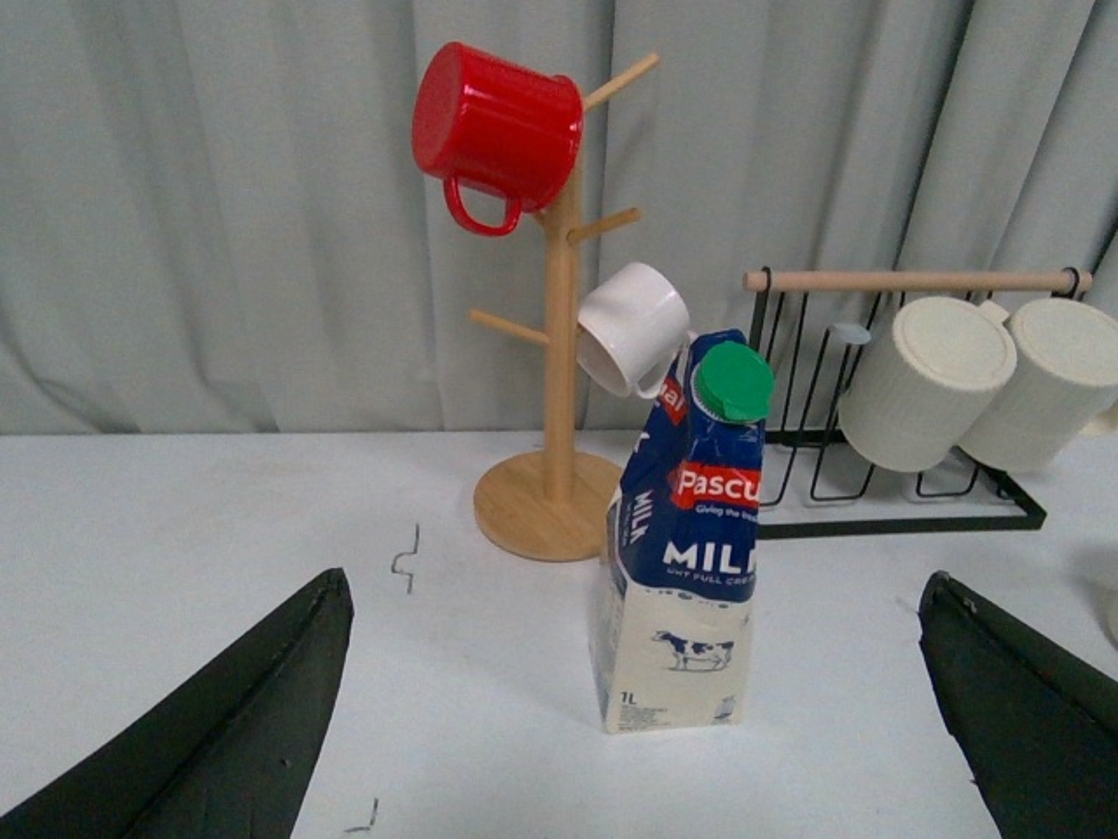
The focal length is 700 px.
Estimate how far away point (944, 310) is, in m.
0.441
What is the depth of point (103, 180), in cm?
46.3
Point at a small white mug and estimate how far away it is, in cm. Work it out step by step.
Location: (629, 331)
Opposite edges: (598, 384), (661, 275)
Size in the image = sqrt((661 - 598)^2 + (384 - 275)^2) = 126 px
True size: about 8.7 cm
Depth = focal length * true size / size in the image = 700 * 8.7 / 126 = 48.3 cm
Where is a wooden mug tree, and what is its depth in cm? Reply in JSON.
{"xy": [556, 350], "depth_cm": 45.4}
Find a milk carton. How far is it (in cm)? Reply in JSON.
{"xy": [685, 544], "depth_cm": 28.9}
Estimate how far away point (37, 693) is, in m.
0.388
